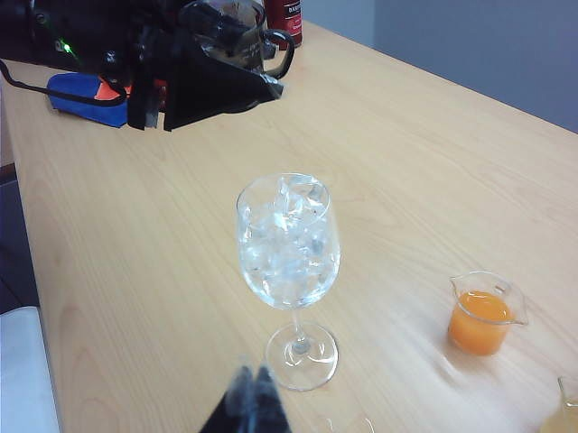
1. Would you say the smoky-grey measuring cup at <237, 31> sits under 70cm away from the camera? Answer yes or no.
yes
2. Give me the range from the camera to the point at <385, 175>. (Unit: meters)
0.622m
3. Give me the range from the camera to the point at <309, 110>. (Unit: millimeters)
795mm
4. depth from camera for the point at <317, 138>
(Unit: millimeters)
715mm
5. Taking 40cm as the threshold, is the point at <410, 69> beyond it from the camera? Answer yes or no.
yes
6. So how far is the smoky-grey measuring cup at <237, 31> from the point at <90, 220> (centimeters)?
41.8cm
